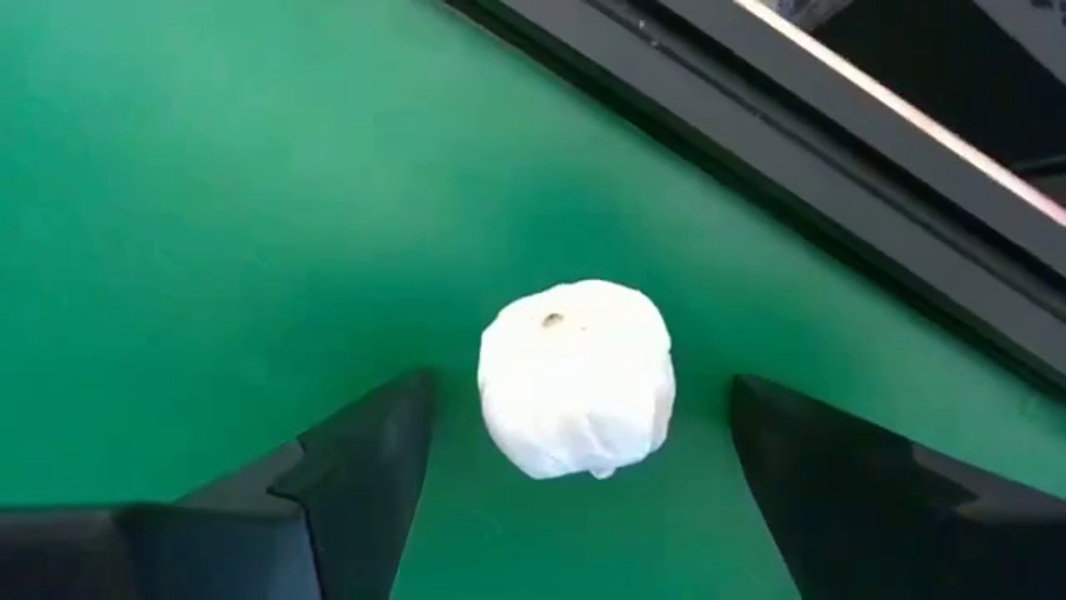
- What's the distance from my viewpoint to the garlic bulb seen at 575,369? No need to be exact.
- 0.08 m.
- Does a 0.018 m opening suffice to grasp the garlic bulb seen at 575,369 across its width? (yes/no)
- No.
